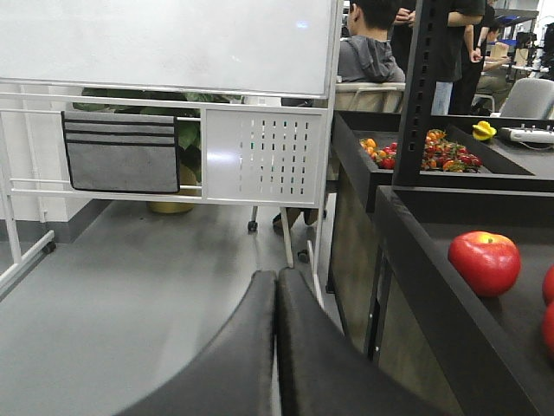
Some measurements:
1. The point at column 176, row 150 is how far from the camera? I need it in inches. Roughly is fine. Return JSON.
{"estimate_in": 62}
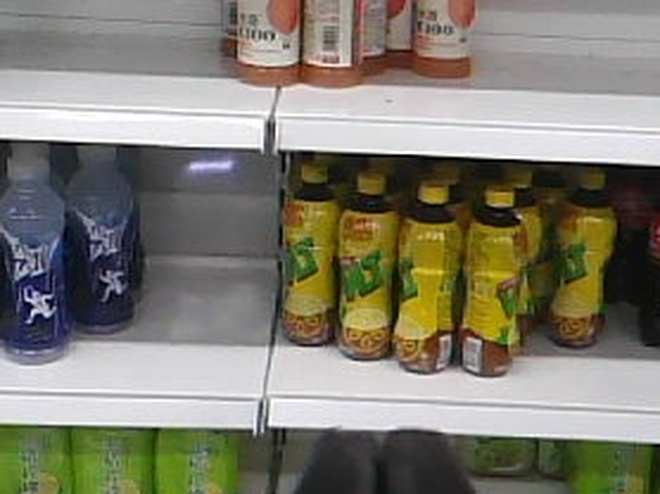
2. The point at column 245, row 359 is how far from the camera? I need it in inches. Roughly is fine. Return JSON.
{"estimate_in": 50}
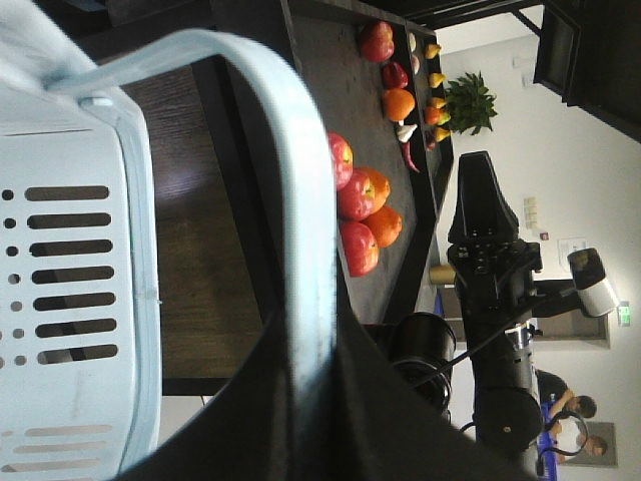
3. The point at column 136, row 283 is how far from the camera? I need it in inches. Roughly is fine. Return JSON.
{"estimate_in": 11}
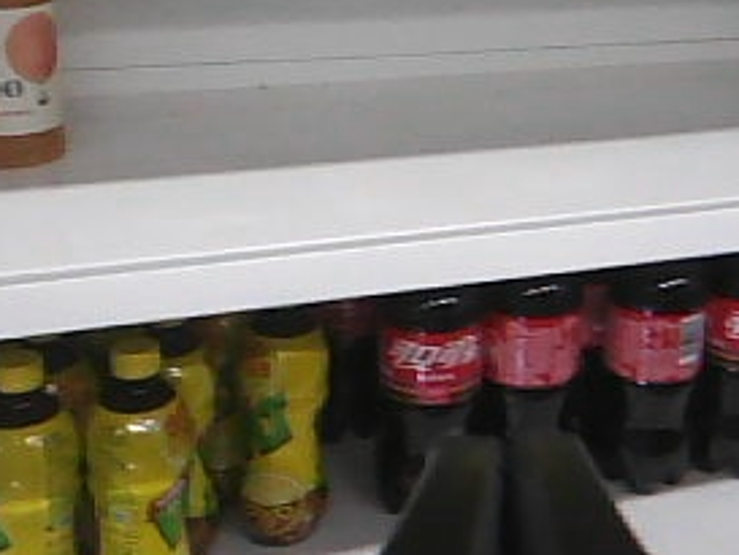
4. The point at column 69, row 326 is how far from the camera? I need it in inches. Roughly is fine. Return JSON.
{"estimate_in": 29}
